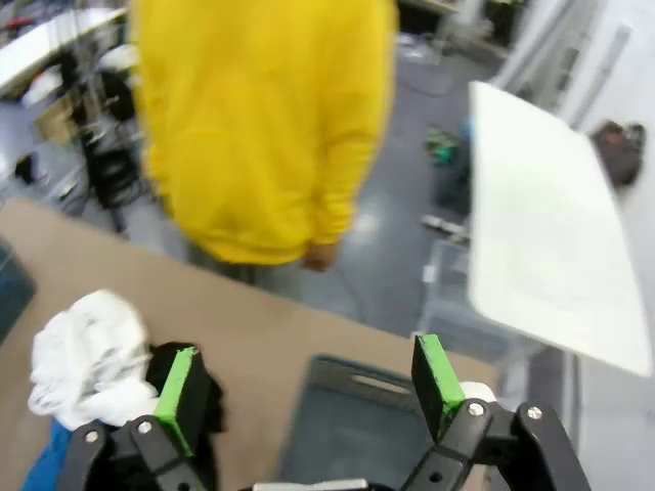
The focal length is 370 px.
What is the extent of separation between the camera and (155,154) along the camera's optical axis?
0.742m

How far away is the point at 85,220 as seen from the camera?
5.694ft

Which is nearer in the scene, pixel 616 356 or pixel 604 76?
pixel 616 356

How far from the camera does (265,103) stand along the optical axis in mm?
578

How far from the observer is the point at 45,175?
1826 mm

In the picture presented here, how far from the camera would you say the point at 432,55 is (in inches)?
139.77

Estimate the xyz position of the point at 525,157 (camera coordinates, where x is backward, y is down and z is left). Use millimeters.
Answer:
(-1083, -326, -654)

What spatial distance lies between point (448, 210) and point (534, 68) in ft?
6.728

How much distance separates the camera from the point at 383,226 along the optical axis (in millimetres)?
2002

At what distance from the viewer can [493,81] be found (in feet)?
10.875

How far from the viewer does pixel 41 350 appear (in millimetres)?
468

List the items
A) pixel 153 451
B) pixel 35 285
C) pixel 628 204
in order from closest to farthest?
pixel 153 451 → pixel 35 285 → pixel 628 204

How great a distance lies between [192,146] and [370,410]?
56.4cm

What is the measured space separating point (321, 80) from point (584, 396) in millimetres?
1810

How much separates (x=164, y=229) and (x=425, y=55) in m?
3.334

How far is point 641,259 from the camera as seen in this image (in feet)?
4.221

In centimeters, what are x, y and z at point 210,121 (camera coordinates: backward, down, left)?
(-61.1, -23.9, 20.8)

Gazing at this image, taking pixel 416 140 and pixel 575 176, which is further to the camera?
pixel 416 140

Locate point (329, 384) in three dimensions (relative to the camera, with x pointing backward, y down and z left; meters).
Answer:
(-0.550, 0.197, -0.002)

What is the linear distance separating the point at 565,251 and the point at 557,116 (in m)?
1.884

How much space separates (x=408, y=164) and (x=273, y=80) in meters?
1.940

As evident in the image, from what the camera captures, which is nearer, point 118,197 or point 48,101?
point 118,197

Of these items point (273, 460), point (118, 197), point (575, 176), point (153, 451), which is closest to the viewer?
point (153, 451)
